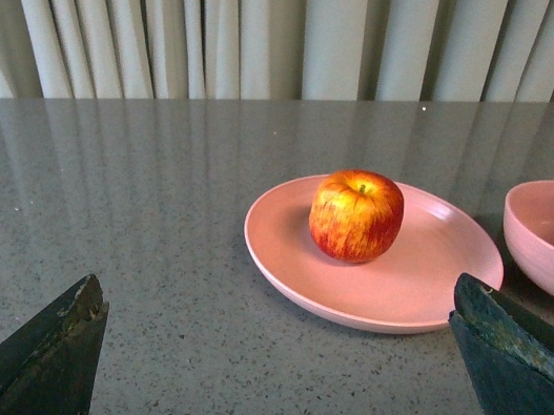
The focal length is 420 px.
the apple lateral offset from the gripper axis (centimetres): right 7.9
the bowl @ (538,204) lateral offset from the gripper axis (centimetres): right 25.3
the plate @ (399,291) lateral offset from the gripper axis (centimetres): right 11.5
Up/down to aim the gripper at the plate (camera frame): down
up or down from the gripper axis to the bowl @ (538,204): down
